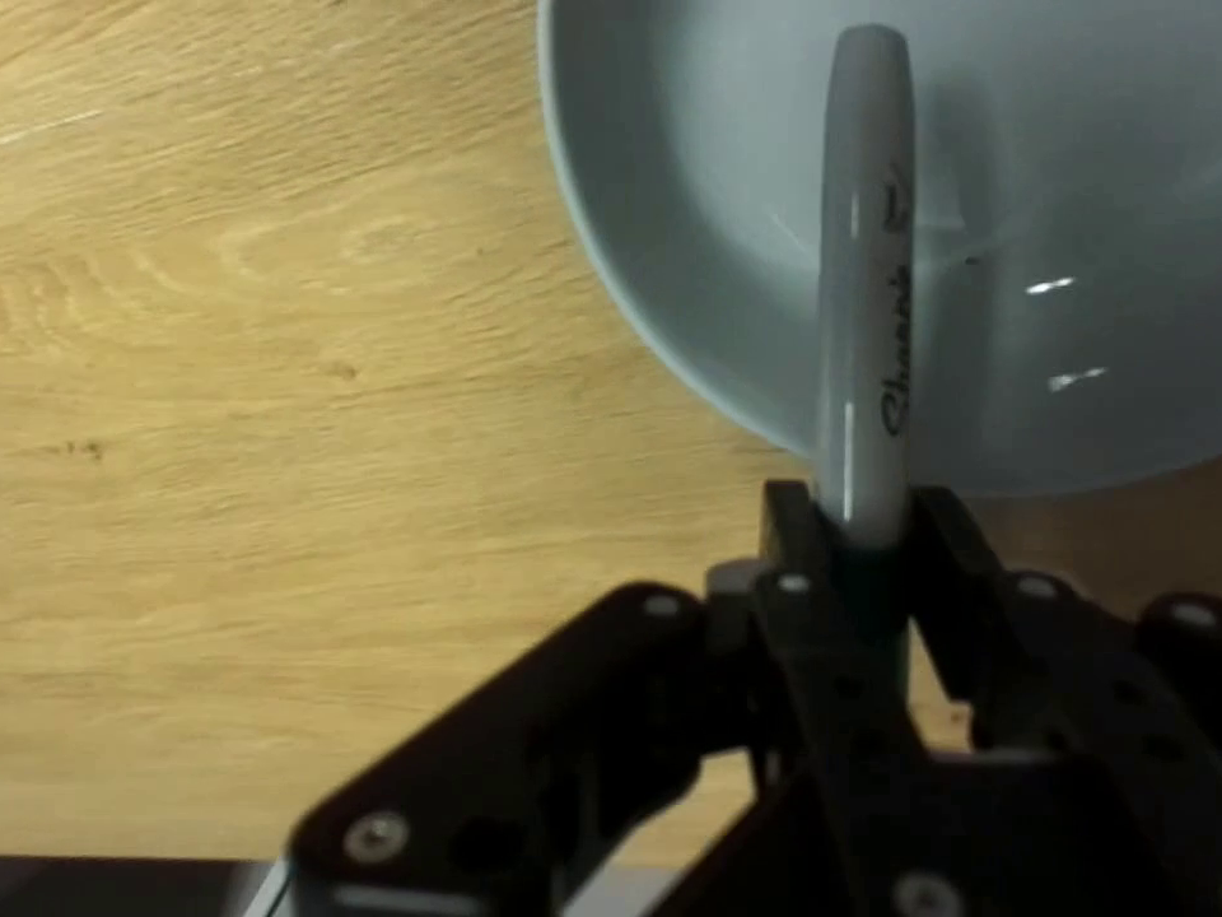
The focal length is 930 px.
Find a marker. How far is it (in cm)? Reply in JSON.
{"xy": [864, 280], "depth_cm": 15.4}
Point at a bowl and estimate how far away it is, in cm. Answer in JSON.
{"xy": [1124, 438], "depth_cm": 20.6}
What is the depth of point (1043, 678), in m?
0.10
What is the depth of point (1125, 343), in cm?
21.8
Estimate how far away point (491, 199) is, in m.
0.27
